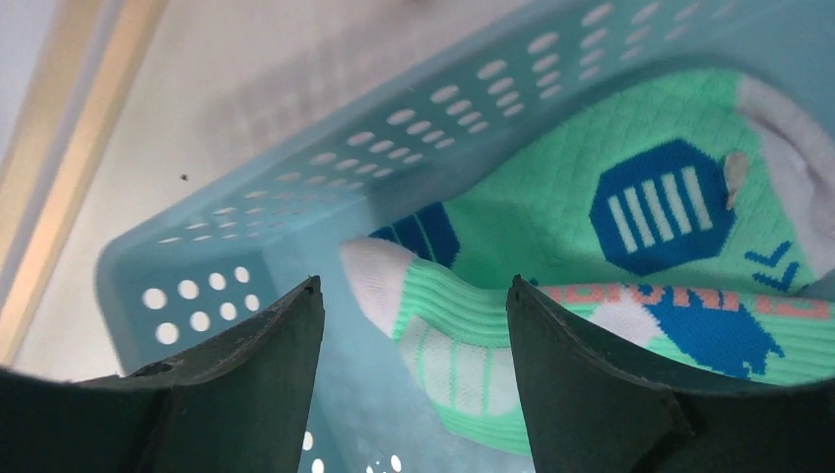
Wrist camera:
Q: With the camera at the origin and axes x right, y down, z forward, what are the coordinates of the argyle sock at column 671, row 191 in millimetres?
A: (89, -16, 150)
